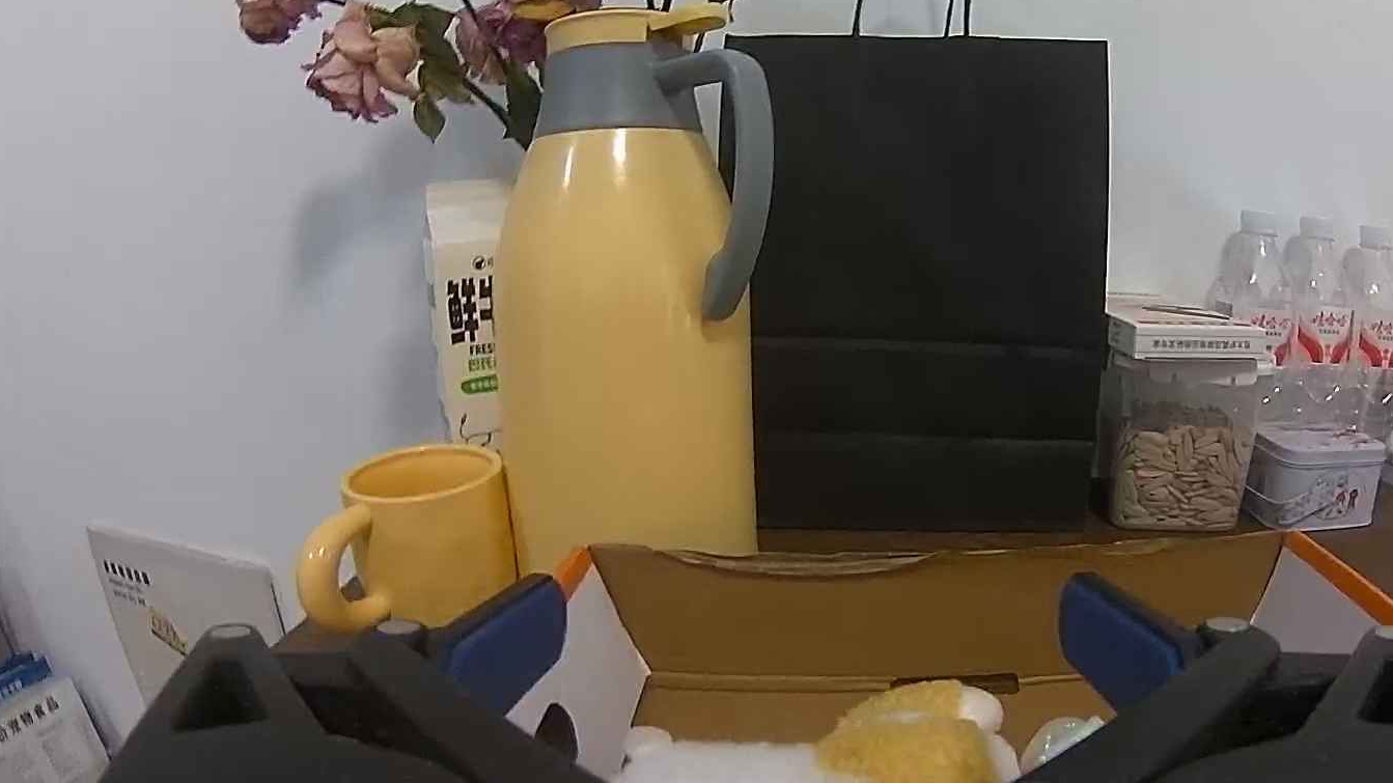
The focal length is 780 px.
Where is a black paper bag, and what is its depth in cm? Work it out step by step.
Pixel: (930, 278)
Edge pixels: (917, 37), (935, 530)
Size in the image = √((935 - 917)² + (530 - 37)²) = 493 px
True size ≈ 32.3 cm
Depth = focal length × true size / size in the image = 780 × 32.3 / 493 = 51.1 cm
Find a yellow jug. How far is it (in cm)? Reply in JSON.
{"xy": [624, 259], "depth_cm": 34.7}
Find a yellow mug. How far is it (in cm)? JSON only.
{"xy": [423, 522], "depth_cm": 35.0}
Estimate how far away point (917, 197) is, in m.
0.475
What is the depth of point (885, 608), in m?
0.319
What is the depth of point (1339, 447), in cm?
47.0
